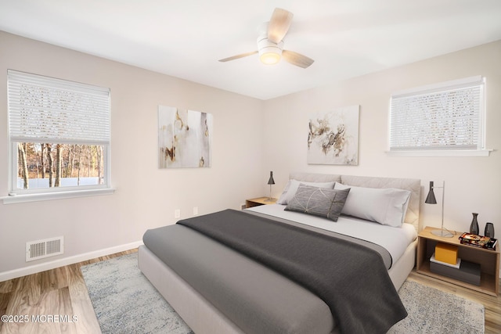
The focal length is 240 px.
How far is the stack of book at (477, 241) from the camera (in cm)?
223.8
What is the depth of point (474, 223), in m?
2.396
